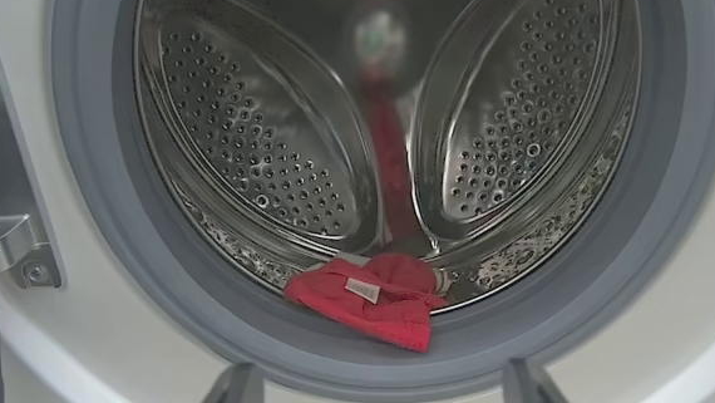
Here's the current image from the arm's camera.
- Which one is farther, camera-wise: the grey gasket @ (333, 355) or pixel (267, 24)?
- pixel (267, 24)
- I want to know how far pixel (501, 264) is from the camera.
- ~0.394 m
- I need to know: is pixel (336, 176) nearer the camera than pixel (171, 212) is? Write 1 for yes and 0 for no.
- 0
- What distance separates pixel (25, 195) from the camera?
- ~0.290 m
